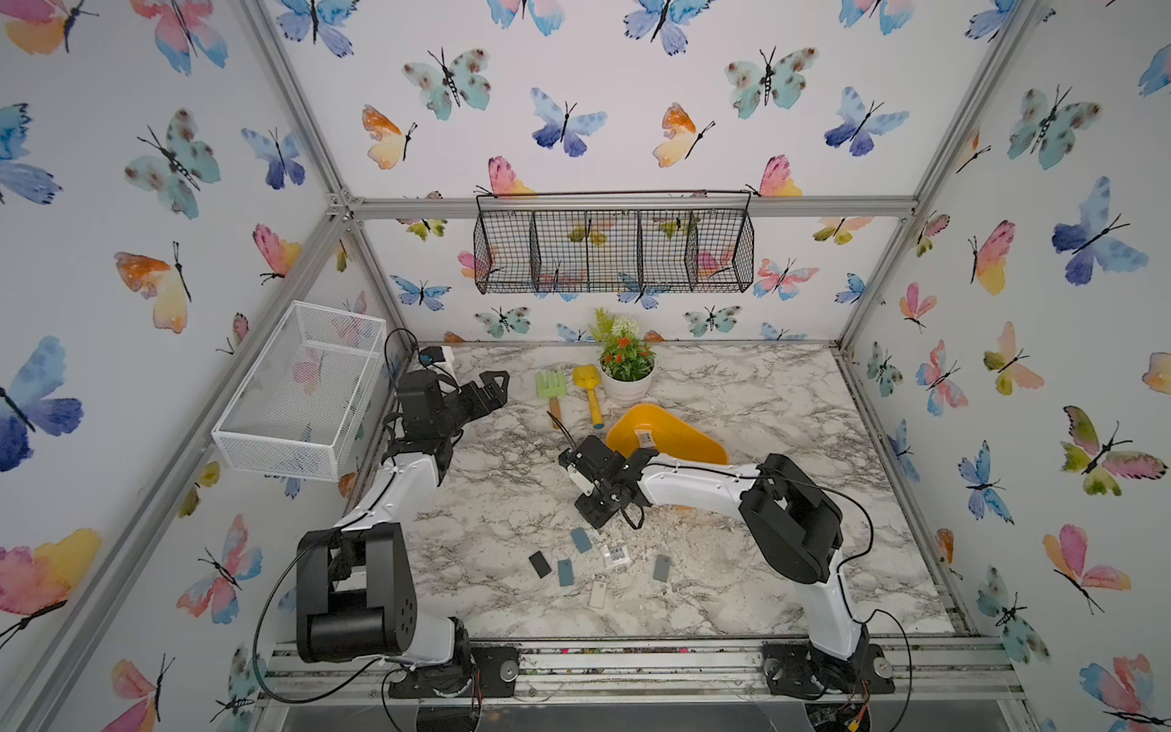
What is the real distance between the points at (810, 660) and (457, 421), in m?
0.694
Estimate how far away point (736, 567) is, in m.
0.868
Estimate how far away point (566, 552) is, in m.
0.884
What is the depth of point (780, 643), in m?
0.783
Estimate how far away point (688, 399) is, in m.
1.122
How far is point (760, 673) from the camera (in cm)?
76.7
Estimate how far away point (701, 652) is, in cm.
78.2
